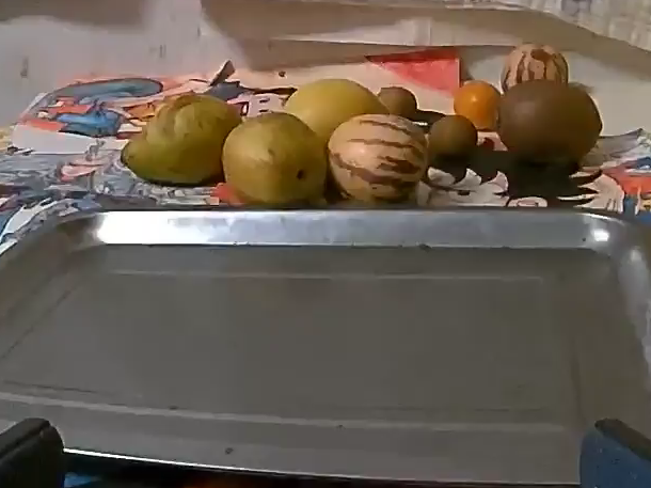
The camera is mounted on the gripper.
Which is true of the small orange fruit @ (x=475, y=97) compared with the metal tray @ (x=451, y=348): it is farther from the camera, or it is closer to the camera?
Farther
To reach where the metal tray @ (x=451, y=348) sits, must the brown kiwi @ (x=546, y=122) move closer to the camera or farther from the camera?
Closer
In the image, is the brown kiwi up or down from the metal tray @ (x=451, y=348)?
Up
